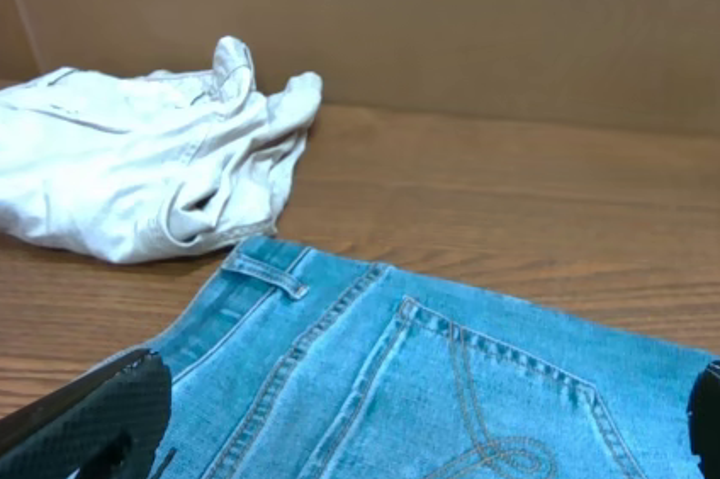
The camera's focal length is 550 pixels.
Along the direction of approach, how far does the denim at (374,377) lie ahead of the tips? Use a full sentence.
In the gripper's forward direction, the gap from the tips to the denim at (374,377) measures 13 cm.
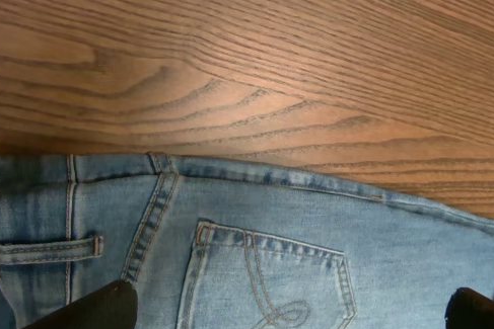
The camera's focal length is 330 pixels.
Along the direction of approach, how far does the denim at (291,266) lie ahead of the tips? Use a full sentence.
In the gripper's forward direction, the gap from the tips to the denim at (291,266) measures 13 cm.
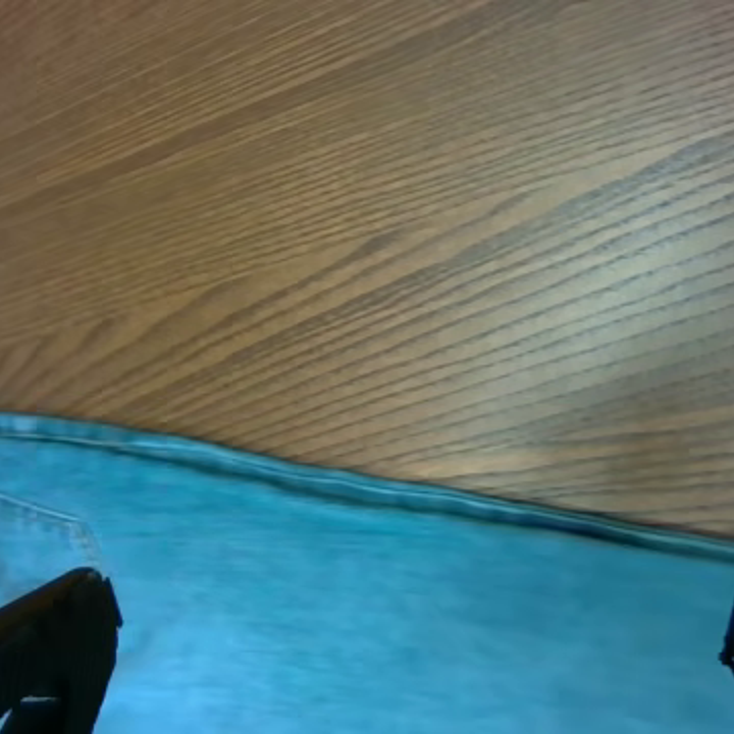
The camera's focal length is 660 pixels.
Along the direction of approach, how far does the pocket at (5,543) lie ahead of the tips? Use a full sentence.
In the gripper's forward direction, the gap from the tips to the pocket at (5,543) measures 24 cm.
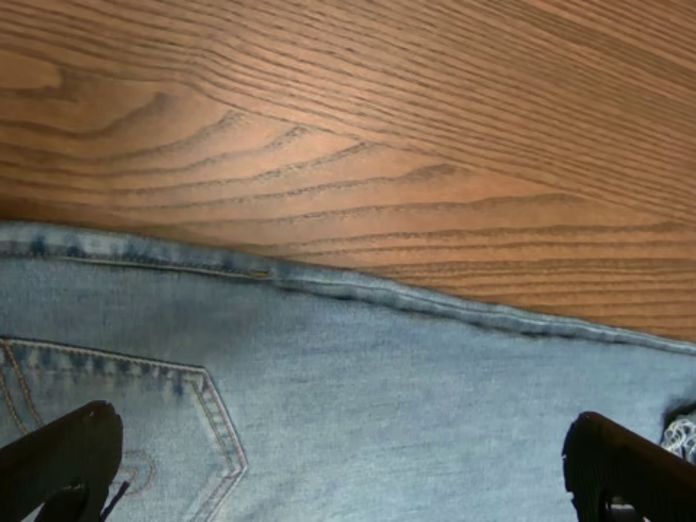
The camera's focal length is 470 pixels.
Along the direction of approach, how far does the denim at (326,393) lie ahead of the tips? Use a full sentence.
In the gripper's forward direction, the gap from the tips to the denim at (326,393) measures 13 cm.
